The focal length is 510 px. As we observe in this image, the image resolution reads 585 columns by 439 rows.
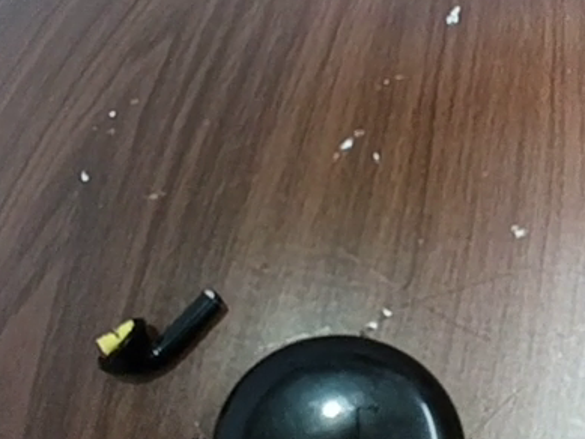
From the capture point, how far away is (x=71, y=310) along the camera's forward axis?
0.121 meters

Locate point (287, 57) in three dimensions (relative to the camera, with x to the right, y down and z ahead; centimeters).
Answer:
(-0.2, -4.9, 14.7)

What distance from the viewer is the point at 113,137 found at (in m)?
0.143

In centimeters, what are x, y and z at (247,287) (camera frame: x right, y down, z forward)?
(-1.1, 1.6, 11.9)

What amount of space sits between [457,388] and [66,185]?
0.117m

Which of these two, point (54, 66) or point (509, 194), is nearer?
point (509, 194)

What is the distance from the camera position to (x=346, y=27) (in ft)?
0.494

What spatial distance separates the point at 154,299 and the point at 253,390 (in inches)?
1.62

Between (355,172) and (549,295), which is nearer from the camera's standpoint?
(549,295)

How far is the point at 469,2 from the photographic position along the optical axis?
0.150 metres

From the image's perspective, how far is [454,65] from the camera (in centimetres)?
14.0

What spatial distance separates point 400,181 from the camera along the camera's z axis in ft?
0.412

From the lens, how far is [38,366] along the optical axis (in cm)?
11.6

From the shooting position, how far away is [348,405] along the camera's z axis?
86mm

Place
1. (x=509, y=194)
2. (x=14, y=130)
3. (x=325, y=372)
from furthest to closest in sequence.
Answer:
(x=14, y=130) → (x=509, y=194) → (x=325, y=372)

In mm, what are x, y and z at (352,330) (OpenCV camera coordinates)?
(13, 25, 111)

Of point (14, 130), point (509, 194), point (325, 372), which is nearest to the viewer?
point (325, 372)

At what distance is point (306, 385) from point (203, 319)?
0.113 ft

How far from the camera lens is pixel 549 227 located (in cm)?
11.5

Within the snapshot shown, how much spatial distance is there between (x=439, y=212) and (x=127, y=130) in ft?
0.301

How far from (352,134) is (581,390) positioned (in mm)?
87

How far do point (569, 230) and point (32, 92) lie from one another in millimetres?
172
